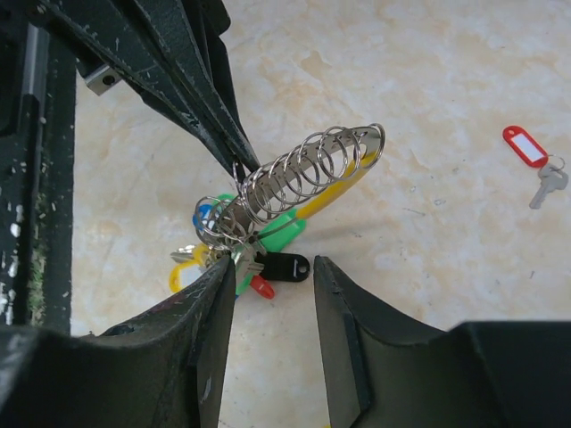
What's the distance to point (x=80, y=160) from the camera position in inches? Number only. 12.4
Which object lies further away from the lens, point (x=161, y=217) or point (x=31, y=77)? point (x=31, y=77)
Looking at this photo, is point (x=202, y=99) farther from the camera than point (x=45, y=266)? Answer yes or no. No.
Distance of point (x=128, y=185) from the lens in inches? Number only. 12.0
